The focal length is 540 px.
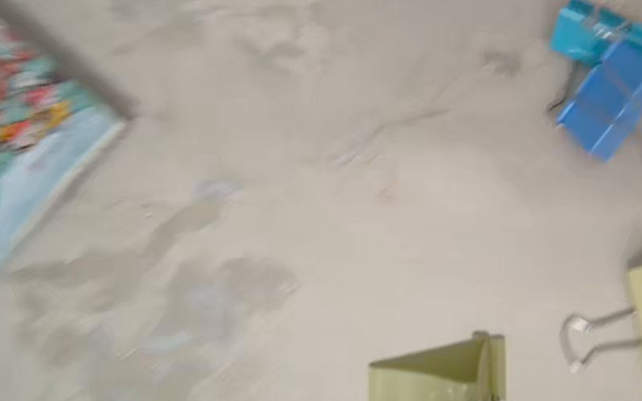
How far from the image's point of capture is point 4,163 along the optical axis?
334 millimetres

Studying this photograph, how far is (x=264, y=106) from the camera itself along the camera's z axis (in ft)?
1.046

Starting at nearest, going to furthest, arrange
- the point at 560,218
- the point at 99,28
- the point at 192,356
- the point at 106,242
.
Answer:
the point at 560,218 < the point at 192,356 < the point at 106,242 < the point at 99,28

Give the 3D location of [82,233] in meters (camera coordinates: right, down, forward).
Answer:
(-0.110, 0.013, 0.325)

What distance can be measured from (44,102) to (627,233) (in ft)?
1.003

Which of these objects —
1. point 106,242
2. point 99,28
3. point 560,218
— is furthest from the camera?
point 99,28

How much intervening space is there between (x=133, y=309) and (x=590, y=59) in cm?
25.8

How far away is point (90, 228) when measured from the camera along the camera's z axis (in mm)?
325

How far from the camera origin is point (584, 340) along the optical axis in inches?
9.61

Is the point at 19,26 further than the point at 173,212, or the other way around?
the point at 19,26

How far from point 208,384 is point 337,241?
8.2cm

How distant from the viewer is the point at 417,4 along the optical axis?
0.311 m

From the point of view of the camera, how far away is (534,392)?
0.246 m

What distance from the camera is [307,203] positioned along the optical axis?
11.76 inches

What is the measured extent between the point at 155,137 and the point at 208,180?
38 millimetres

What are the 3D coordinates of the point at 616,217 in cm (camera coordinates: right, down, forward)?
(14.9, 1.0, 25.2)

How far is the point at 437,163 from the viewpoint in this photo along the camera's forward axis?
11.24 inches

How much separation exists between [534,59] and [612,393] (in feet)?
0.549

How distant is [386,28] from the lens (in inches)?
12.29

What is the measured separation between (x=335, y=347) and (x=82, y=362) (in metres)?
0.116

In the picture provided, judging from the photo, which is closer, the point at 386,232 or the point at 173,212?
the point at 386,232

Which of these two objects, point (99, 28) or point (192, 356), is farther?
point (99, 28)

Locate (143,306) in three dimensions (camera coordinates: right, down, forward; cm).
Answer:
(-7.8, 4.5, 30.7)
